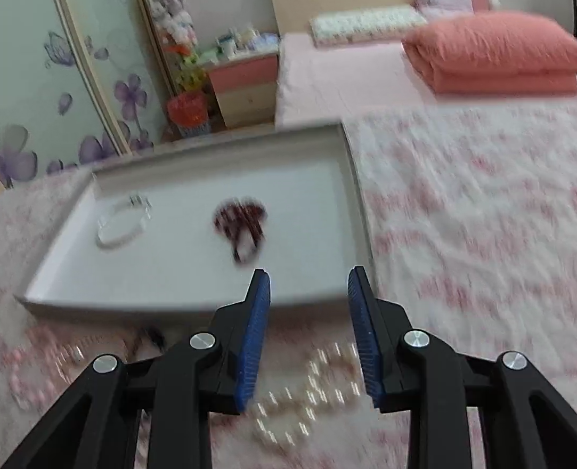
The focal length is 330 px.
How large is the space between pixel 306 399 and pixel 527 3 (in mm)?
2840

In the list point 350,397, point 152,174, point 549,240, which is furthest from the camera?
point 152,174

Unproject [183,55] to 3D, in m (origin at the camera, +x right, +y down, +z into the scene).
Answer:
(-0.711, -1.138, 1.838)

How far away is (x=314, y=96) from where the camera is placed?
1.148 metres

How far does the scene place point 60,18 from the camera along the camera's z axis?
1008 millimetres

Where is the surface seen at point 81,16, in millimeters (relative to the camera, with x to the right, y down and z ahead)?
(-1072, -1035, 1131)

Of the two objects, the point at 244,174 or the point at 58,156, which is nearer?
the point at 244,174

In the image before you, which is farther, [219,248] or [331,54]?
[331,54]

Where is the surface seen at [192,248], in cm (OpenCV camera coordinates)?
(-8.4, 1.3, 28.0)

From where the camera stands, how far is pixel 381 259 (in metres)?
0.233

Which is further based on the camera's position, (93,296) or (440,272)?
(93,296)

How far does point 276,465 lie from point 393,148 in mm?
300

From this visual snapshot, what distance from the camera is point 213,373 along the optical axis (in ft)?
0.242

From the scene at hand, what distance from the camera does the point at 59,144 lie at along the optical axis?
113.3 cm

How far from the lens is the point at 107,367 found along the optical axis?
0.228ft

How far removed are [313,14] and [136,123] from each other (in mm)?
1292

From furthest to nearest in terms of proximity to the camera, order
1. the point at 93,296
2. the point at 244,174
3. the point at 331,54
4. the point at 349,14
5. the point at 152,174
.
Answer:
the point at 349,14
the point at 331,54
the point at 152,174
the point at 244,174
the point at 93,296

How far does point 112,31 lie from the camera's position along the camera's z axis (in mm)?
1416

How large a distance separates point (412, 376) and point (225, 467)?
0.146 meters

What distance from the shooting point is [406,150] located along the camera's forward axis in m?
0.316

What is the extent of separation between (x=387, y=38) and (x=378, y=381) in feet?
5.916

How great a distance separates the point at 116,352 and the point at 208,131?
1972mm

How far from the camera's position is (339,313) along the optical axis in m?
0.195
